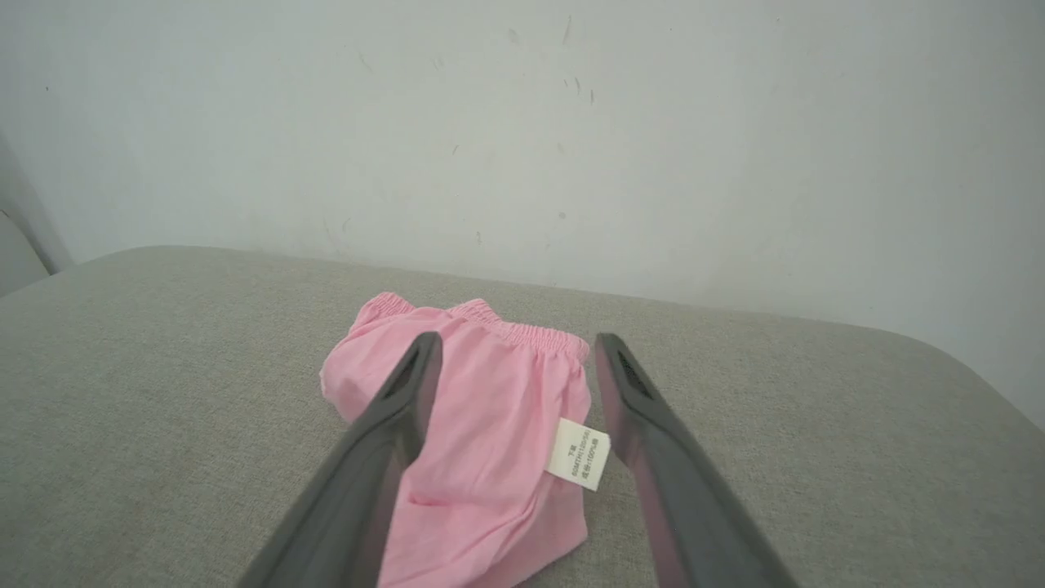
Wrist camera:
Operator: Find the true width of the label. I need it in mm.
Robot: About 24mm.
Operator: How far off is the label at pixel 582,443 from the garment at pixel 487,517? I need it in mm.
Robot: About 53mm.
